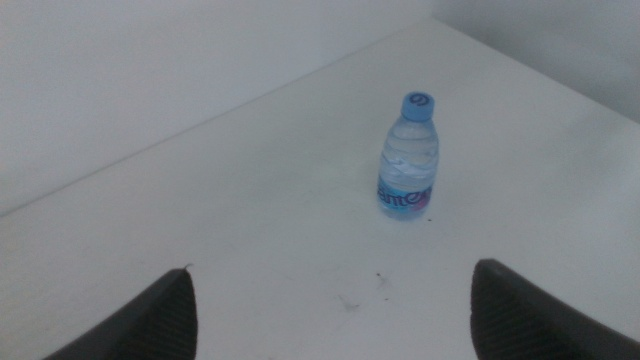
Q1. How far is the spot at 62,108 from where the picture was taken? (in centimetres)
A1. Estimated at 55.1 cm.

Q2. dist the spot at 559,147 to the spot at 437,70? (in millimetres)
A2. Straight line: 237 mm.

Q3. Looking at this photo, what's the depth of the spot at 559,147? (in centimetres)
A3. Depth: 63.3 cm.

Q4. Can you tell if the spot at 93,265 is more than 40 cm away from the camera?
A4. Yes

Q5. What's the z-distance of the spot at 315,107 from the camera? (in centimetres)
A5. That's 71.5 cm.

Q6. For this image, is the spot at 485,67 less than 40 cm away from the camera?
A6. No

